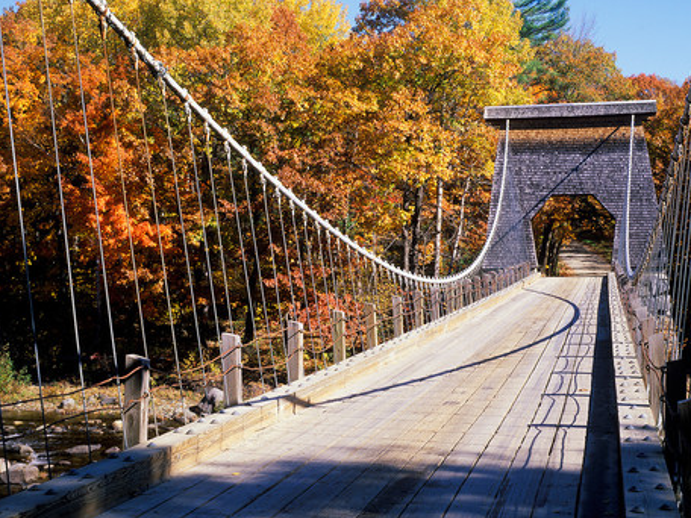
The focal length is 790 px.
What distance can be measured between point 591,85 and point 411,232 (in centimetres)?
1981

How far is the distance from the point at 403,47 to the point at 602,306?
8744 mm

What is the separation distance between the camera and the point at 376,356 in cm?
706

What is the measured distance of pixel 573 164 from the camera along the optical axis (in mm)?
23850

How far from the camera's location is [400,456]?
3.98m

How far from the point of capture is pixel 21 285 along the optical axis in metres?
20.8

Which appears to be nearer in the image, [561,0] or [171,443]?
[171,443]

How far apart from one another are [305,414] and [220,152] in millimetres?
14469

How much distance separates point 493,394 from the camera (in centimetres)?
591

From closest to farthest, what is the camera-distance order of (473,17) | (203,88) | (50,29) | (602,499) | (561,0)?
1. (602,499)
2. (203,88)
3. (473,17)
4. (50,29)
5. (561,0)

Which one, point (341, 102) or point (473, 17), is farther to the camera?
point (473, 17)

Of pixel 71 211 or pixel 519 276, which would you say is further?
pixel 519 276

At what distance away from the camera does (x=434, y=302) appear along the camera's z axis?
1096cm

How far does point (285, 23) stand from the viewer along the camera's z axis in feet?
81.4

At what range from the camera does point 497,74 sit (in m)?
20.7

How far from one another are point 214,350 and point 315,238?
18.0 feet

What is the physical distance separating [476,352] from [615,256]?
577 inches

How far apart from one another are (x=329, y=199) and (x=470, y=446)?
44.2 feet

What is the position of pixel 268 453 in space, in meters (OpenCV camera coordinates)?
(-0.39, 0.99, 4.04)

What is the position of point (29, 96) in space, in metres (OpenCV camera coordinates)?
(-7.29, -3.76, 18.03)

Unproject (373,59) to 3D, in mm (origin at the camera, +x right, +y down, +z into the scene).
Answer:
(709, -5036, 19702)

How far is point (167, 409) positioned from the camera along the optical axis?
1525cm

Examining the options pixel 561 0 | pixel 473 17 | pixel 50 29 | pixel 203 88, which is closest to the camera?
pixel 203 88
